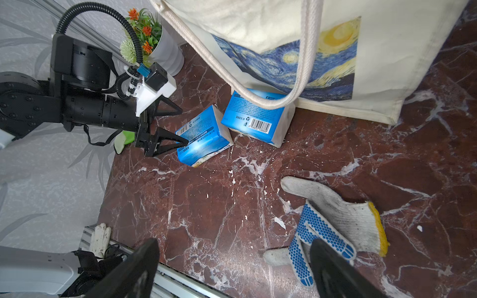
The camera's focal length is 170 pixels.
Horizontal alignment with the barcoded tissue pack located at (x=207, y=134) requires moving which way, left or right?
Left.
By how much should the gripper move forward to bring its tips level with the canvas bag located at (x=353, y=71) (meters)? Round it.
0.17 m.
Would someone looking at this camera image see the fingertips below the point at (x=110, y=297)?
Nope.
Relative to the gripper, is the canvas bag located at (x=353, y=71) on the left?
Nope.
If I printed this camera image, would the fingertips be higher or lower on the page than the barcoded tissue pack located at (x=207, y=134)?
Lower.
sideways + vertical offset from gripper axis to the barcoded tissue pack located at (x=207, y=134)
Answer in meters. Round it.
0.06 m to the left; 0.06 m down.
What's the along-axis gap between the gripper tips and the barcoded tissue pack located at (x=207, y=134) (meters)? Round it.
0.30 m.
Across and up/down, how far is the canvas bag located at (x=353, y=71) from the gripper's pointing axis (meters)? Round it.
0.15 m to the right; 0.08 m up.
